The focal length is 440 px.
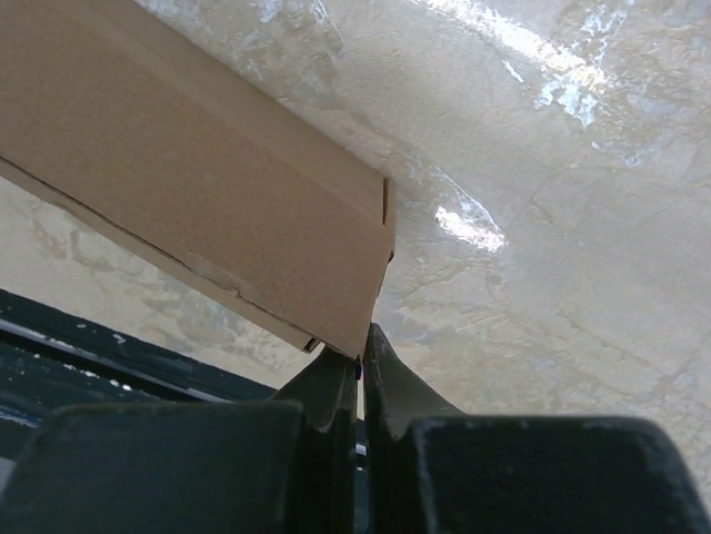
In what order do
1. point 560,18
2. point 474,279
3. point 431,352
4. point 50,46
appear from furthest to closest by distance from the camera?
1. point 431,352
2. point 474,279
3. point 560,18
4. point 50,46

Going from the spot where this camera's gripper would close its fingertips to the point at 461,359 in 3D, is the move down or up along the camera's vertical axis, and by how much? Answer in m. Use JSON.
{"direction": "down", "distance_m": 0.035}

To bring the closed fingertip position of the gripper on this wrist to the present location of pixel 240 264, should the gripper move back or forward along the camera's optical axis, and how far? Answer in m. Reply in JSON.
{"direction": "back", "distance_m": 0.034}

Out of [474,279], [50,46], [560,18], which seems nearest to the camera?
[50,46]

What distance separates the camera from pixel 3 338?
28.7 cm

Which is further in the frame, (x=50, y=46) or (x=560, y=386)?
(x=560, y=386)

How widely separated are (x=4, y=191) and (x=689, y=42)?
347mm

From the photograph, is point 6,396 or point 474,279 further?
point 6,396

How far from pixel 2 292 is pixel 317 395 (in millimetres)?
291

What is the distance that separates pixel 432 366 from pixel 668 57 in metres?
0.197

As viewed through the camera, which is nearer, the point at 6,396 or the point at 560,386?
the point at 560,386

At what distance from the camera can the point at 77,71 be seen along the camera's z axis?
117 mm

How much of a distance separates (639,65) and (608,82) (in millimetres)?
14

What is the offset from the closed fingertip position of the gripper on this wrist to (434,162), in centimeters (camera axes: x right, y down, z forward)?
(3.6, -7.3, 6.8)

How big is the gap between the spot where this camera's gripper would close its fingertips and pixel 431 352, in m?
0.131

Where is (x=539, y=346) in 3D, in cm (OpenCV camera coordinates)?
(10.5, 4.4, 26.2)

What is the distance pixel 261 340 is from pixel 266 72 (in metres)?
0.154

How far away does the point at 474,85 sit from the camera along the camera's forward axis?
0.200m

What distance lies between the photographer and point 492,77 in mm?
198

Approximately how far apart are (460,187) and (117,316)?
22.2 centimetres

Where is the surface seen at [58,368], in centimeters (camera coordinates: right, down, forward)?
(-20.7, 6.4, 29.2)

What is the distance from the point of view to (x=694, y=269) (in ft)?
0.765

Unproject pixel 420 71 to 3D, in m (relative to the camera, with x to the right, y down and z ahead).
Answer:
(0.026, -0.092, 0.199)

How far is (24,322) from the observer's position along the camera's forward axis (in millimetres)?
283

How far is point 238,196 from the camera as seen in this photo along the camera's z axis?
124 millimetres

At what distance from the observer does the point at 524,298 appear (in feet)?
0.814

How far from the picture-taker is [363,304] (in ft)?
0.401
